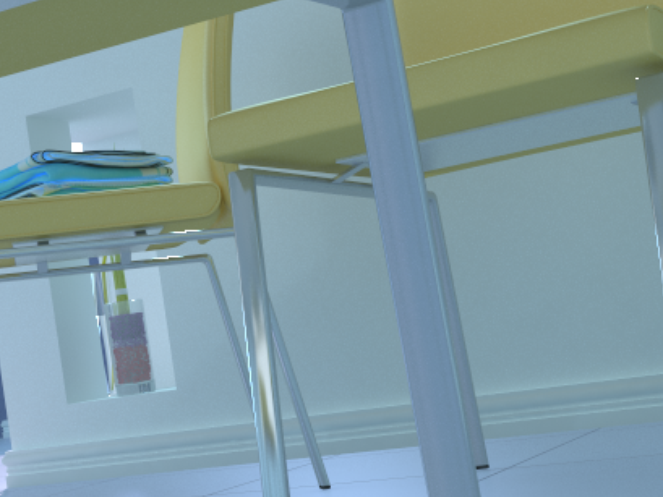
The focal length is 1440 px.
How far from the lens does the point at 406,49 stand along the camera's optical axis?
5.24ft

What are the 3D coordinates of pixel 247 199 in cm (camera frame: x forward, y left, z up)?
(127, 7, 4)

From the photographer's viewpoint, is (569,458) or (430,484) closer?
(430,484)

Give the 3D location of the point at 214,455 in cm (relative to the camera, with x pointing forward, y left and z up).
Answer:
(224, 18, -33)

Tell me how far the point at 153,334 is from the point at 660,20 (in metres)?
1.73

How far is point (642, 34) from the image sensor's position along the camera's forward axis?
3.58 feet

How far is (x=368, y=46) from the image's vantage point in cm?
69

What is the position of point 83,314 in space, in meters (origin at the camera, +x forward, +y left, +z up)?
(2.46, 0.43, -0.11)

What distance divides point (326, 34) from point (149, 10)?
1.49 metres

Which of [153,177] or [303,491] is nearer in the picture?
[303,491]

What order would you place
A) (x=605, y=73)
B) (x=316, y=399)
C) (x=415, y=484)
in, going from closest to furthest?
1. (x=605, y=73)
2. (x=415, y=484)
3. (x=316, y=399)

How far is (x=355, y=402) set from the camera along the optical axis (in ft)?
7.06

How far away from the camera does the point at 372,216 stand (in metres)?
2.14

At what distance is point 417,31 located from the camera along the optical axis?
5.23 ft

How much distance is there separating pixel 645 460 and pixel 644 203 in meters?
0.55

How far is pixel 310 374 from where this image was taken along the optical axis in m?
2.18

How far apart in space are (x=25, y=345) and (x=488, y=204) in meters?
0.84

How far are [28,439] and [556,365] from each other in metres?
0.92

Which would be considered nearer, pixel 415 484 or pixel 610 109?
pixel 610 109

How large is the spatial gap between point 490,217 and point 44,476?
875mm

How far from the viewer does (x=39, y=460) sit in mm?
2373

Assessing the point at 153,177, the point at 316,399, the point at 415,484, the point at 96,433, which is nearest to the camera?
the point at 415,484

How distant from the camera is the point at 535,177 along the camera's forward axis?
2041 mm
